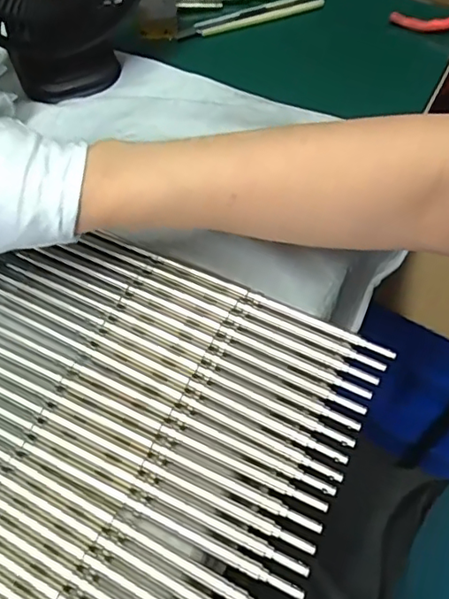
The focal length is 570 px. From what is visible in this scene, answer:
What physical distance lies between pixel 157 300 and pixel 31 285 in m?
0.086

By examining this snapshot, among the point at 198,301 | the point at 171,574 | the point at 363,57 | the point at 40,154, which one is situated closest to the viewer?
the point at 171,574

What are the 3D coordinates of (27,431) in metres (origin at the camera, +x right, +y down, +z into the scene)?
(-0.110, 0.073, 0.319)

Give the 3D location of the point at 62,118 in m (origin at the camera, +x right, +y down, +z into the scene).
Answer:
(-0.133, -0.148, 0.452)

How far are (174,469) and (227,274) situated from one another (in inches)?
5.03

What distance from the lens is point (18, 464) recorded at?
0.309m

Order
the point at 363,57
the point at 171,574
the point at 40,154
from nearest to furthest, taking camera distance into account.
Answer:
the point at 171,574 → the point at 40,154 → the point at 363,57

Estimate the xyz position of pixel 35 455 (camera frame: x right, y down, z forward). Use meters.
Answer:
(-0.102, 0.084, 0.312)

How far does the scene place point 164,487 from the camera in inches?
11.96

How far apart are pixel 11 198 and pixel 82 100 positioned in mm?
200

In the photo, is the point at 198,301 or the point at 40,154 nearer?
the point at 40,154

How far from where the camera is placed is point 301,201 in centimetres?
31.3

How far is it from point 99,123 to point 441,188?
27.7 cm

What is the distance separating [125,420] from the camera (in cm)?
32.1

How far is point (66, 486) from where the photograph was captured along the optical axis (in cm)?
30.2

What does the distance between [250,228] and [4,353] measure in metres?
0.167

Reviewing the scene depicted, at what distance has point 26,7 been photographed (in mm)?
426

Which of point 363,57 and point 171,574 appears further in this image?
point 363,57

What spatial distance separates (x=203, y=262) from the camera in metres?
0.380

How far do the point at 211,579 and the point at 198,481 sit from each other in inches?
1.75

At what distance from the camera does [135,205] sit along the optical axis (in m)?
0.317

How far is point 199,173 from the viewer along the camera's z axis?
0.312m
